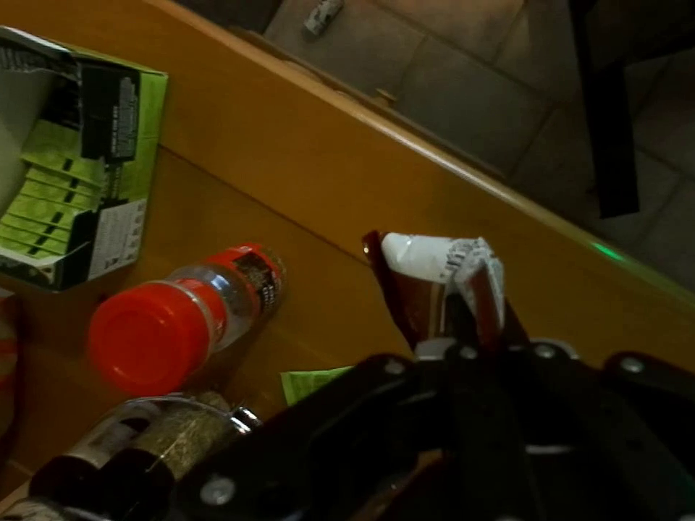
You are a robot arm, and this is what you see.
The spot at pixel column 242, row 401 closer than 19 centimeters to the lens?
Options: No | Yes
No
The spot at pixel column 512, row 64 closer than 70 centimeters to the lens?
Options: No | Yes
No
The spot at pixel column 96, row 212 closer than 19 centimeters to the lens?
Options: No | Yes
No
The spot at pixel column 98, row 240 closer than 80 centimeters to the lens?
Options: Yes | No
Yes
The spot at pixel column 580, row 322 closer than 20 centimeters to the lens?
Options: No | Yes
No
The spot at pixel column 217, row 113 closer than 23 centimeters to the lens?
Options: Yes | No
No
